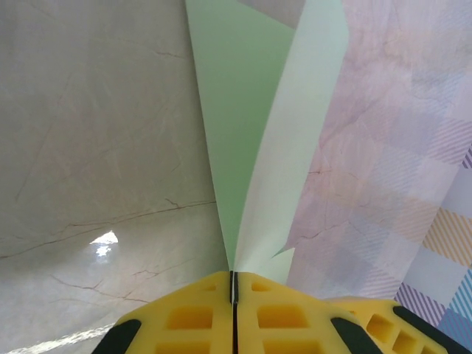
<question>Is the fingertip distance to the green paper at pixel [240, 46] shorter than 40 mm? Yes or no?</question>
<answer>No.</answer>
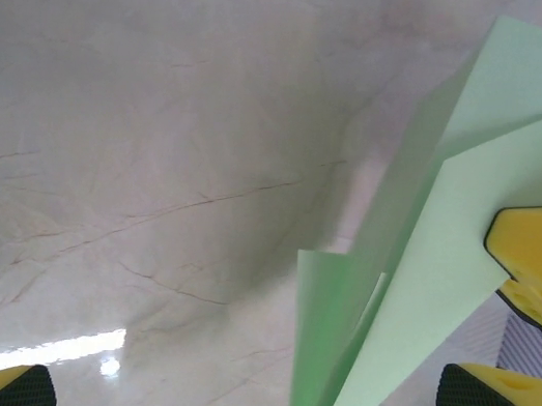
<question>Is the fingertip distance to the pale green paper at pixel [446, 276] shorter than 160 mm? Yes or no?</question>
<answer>Yes.</answer>
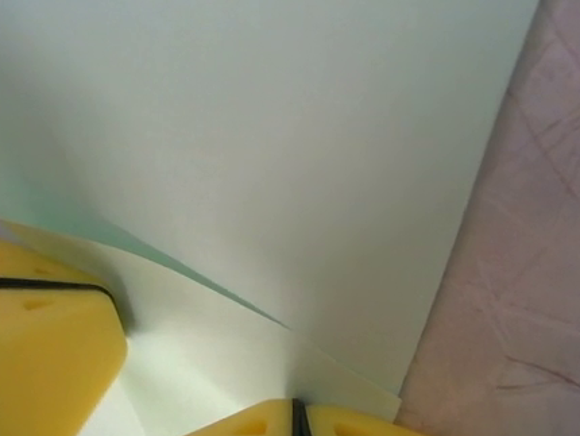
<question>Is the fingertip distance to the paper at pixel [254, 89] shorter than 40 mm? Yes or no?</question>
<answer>No.</answer>
